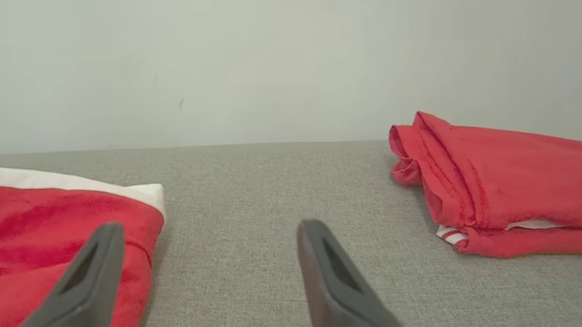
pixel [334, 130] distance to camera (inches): 26
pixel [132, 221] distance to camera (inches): 10
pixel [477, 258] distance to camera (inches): 12
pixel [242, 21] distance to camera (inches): 24
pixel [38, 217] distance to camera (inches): 10
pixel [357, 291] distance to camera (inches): 4
